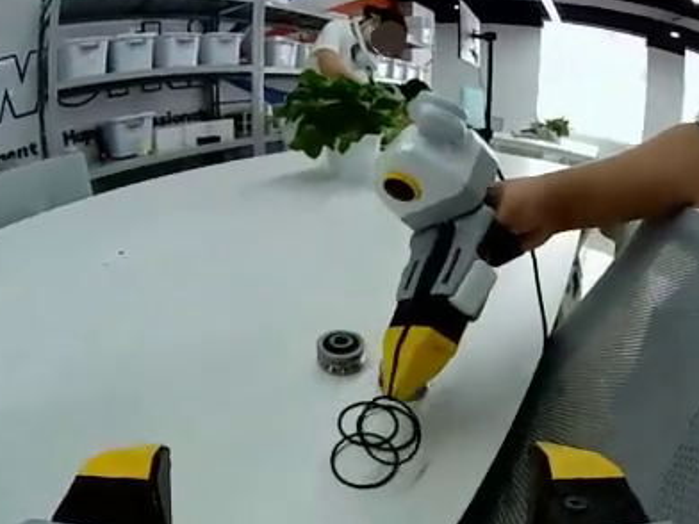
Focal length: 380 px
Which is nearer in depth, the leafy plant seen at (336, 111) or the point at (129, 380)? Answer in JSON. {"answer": "point at (129, 380)"}
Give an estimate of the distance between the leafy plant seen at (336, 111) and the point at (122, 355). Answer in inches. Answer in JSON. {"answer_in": 30.6}
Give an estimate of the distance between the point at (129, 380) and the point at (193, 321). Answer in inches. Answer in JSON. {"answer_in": 4.1}
